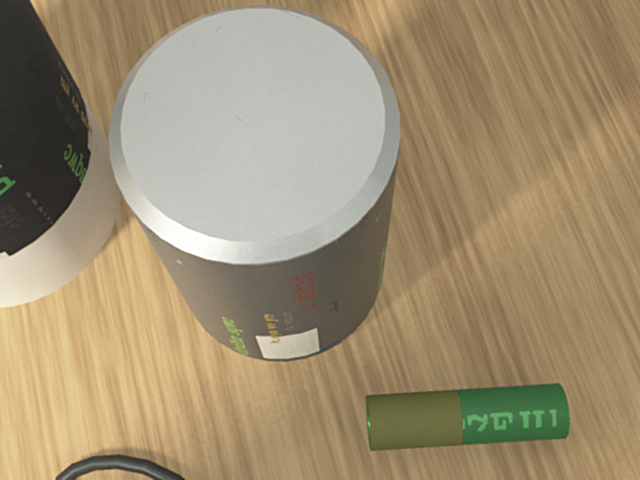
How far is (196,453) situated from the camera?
0.289 meters

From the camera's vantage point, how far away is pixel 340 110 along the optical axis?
21.1cm

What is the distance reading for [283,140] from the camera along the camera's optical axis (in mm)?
208

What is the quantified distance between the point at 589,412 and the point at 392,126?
0.140 m

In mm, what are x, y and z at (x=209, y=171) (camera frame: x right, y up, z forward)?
(-27, 17, 206)

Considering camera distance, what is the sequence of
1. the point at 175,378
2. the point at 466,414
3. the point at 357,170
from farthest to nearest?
the point at 175,378, the point at 466,414, the point at 357,170

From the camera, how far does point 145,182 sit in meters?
0.205

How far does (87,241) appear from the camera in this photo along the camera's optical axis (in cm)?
30.5

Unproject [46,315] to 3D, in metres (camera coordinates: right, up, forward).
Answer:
(-0.100, -0.028, 0.309)

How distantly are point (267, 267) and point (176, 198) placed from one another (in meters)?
0.027

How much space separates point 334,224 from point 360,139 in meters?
0.023

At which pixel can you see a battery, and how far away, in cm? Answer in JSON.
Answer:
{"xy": [467, 416], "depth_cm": 27.3}

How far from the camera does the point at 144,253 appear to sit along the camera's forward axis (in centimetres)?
31.7

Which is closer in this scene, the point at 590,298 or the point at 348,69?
the point at 348,69

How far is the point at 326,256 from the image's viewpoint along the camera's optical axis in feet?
0.689

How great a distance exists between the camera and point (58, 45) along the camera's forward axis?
13.83 inches

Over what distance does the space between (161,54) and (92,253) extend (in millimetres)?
117

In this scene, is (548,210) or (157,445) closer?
(157,445)
